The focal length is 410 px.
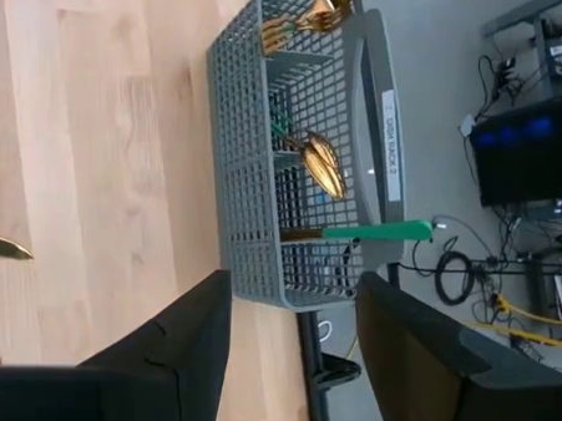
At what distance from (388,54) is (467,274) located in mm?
2062

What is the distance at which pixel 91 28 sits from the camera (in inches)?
16.61

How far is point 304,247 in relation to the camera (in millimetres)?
462

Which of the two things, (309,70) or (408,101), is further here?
(408,101)

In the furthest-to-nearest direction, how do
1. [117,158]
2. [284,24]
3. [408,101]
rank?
[408,101] > [117,158] > [284,24]

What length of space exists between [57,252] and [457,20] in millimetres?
2589

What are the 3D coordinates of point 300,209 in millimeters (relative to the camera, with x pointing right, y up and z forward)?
(23, 1, 493)

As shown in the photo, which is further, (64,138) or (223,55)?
(223,55)

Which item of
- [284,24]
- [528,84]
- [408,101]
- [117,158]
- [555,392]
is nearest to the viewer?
[555,392]

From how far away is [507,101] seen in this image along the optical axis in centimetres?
257.2

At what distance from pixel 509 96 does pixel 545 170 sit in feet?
2.45

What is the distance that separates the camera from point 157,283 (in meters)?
0.44

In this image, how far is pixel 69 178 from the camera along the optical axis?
0.40 meters

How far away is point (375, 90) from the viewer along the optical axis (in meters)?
0.38

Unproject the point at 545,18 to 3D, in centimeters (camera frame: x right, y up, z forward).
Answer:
(147.9, 108.2, 235.2)

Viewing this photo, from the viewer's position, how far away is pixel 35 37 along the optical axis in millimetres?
389

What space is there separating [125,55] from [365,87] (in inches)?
10.42

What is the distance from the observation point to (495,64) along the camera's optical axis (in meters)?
2.55

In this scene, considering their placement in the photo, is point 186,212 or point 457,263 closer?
point 186,212

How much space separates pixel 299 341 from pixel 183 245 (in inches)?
8.13

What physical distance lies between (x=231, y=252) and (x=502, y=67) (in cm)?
268.8

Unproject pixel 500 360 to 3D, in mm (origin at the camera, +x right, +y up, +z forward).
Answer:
(34, -23, 64)

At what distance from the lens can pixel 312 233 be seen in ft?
1.31
